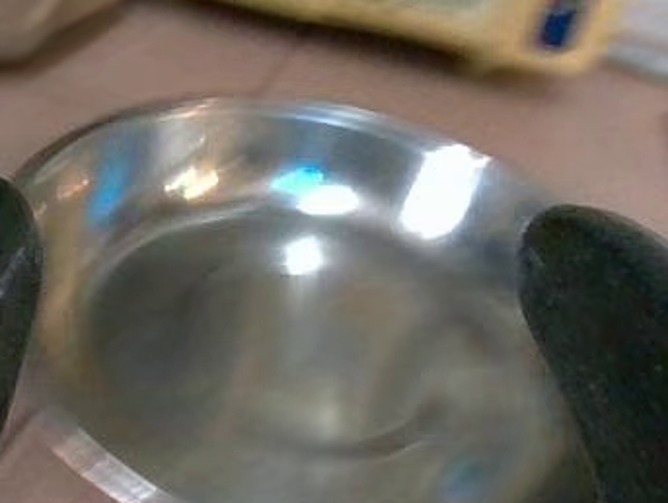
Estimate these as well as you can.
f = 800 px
[request] dist the bowl at pixel (312, 336) to pixel (16, 361)? Roughly is fine. Use a full sentence.
[reply] The direct distance between the bowl at pixel (312, 336) and pixel (16, 361) works out to 132 mm.
[request] dist pixel (121, 213) to pixel (6, 490)? Roughly is fine. Use a full sentence.
[reply] The direct distance between pixel (121, 213) and pixel (6, 490) works out to 84 mm.
[request] dist pixel (2, 398) to pixel (528, 24)? Roughly is fine. Use a full sentence.
[reply] The direct distance between pixel (2, 398) and pixel (528, 24) works out to 307 mm.
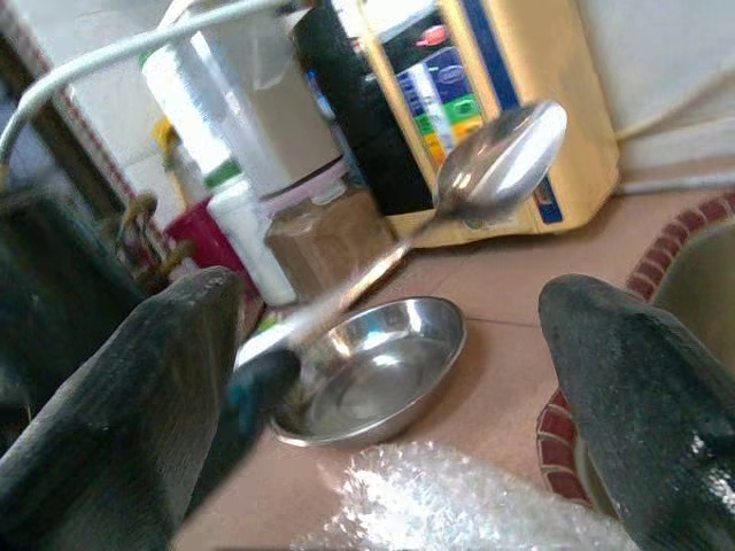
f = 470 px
[request] dist the empty steel bowl at pixel (368, 372) to pixel (134, 341)? Roughly is fine. Use a full sentence.
[reply] The direct distance between the empty steel bowl at pixel (368, 372) and pixel (134, 341) works out to 320 mm.
[request] dist pixel (132, 343) to pixel (310, 154)? Roughly is fine. Use a full sentence.
[reply] The direct distance between pixel (132, 343) and pixel (310, 154) works out to 463 mm.
[request] dist pixel (458, 511) to pixel (649, 193)? Roughly is fine. Use a full sentence.
[reply] The direct distance between pixel (458, 511) and pixel (649, 193) works out to 365 mm.
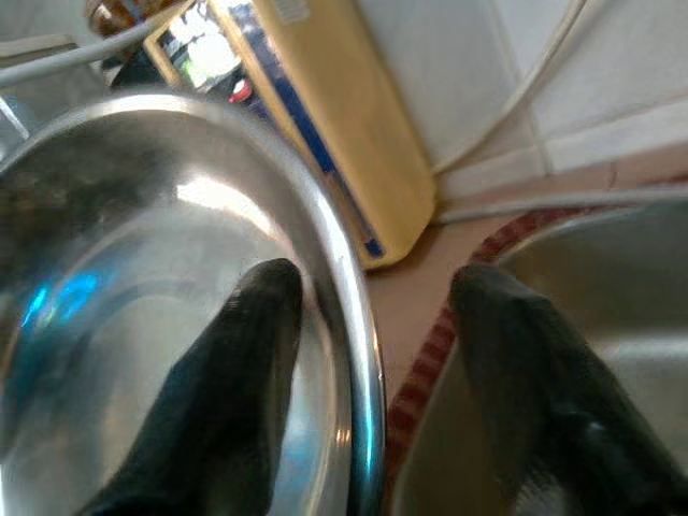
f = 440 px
[request] dist the bowl at pixel (129, 301) to pixel (662, 373)? Roughly is fine. Use a full sentence.
[reply] The direct distance between the bowl at pixel (129, 301) and pixel (662, 373) works out to 399 mm.
[request] dist pixel (534, 169) to pixel (403, 190)? Roughly is fine. Use a full sentence.
[reply] The direct distance between pixel (534, 169) and pixel (403, 190) works out to 143 mm.
[request] dist pixel (453, 355) to pixel (426, 176)? Roughly is fine. Use a full sentence.
[reply] The direct distance between pixel (453, 355) and pixel (426, 176) works out to 215 mm.
